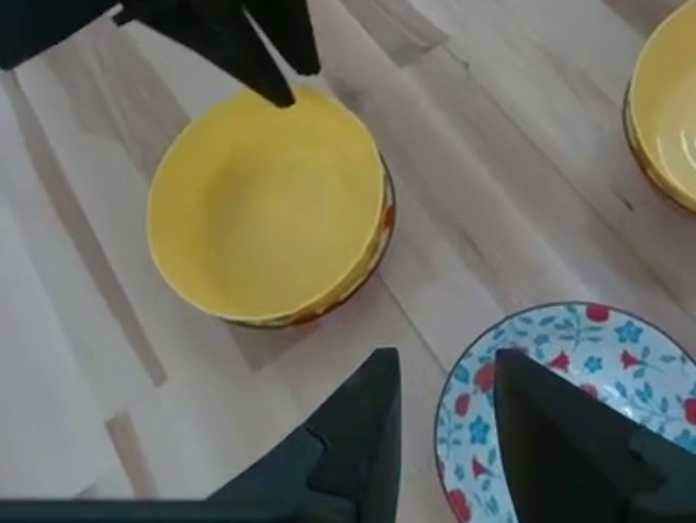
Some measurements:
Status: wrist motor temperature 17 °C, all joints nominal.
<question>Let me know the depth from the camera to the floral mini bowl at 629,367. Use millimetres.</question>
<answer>274 mm</answer>
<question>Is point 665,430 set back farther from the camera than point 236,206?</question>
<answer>No</answer>
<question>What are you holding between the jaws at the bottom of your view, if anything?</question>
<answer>I'm not holding anything between those jaws.</answer>
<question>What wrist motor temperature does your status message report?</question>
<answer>17 °C</answer>
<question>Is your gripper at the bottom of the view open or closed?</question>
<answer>It is open.</answer>
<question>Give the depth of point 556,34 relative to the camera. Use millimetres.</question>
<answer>376 mm</answer>
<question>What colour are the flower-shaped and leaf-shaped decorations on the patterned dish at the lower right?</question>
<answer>The decorations are blue and red.</answer>
